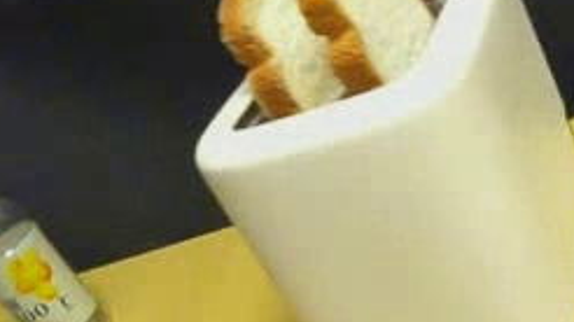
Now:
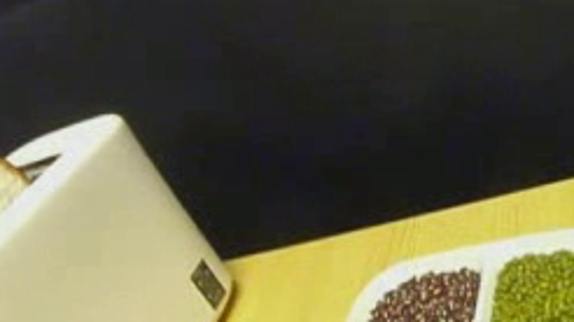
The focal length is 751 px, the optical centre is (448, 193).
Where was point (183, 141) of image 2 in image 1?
hidden
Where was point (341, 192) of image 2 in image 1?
out of view
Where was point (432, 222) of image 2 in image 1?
out of view
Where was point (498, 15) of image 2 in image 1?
out of view
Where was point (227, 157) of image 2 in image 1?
hidden
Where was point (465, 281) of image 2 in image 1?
out of view
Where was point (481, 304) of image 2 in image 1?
out of view
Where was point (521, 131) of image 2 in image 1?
out of view
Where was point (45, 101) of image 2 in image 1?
out of view
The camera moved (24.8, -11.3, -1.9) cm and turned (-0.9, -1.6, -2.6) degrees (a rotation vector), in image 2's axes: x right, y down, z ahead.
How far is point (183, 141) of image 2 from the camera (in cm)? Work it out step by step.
In image 1: hidden, so can't triangulate
Depth by eye ≈ 59.4 cm
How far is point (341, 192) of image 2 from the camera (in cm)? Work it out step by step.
In image 1: out of view, so can't triangulate
Depth by eye ≈ 61.6 cm
